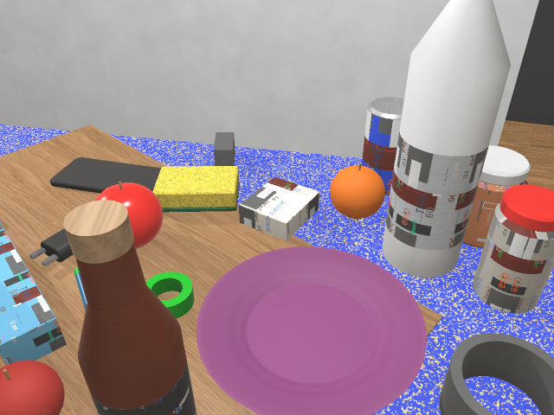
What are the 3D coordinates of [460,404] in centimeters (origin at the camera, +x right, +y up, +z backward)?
(14.0, -15.0, -36.4)

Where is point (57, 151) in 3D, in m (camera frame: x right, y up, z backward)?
(-0.349, 0.089, -0.779)

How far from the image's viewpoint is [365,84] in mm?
868

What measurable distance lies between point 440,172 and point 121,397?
1.105 feet

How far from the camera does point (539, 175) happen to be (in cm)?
229.5

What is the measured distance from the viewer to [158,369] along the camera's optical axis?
27.5 cm

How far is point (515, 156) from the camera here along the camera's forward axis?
54.9 centimetres

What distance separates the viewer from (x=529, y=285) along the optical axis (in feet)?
1.512

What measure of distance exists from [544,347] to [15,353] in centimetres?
48.7

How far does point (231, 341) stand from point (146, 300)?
20.0 centimetres

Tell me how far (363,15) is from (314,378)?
0.615 meters

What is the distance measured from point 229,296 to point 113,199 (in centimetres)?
17.0

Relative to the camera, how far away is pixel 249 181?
0.707 metres

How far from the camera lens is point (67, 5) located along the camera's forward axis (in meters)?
0.901

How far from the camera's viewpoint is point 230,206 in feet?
2.082

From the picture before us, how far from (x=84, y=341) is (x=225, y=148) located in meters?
0.478

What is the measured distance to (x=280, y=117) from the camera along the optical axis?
941 mm

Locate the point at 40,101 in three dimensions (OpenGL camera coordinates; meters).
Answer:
(-0.500, 0.224, -1.035)
